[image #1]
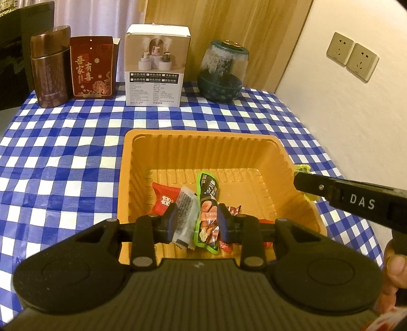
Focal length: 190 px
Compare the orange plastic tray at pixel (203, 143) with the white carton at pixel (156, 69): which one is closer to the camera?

The orange plastic tray is closest.

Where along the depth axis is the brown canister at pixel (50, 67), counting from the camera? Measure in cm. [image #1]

29.0 cm from the camera.

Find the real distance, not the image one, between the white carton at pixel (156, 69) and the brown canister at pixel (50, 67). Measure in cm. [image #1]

Close to 25.8 cm.

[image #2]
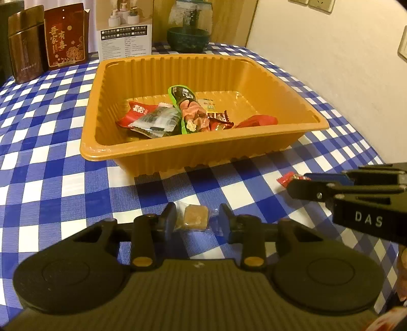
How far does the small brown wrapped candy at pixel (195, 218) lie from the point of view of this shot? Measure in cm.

15.2 cm, roughly.

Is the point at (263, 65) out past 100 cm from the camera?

no

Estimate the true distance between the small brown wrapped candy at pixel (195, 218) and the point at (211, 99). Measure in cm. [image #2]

Approximately 21.4 cm.

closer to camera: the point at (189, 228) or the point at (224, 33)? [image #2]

Going with the point at (189, 228).

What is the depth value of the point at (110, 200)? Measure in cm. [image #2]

The point at (110, 200) sits about 16.4 cm away.

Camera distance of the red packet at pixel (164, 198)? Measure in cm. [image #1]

I'd estimate 25.2 cm.

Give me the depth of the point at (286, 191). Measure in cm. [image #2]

Roughly 19.8 cm from the viewpoint.

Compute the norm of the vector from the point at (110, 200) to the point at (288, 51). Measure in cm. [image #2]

My estimate is 61.9 cm.

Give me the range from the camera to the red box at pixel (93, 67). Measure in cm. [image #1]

Maybe 34.8 cm.

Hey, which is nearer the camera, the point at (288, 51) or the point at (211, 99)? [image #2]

The point at (211, 99) is closer.

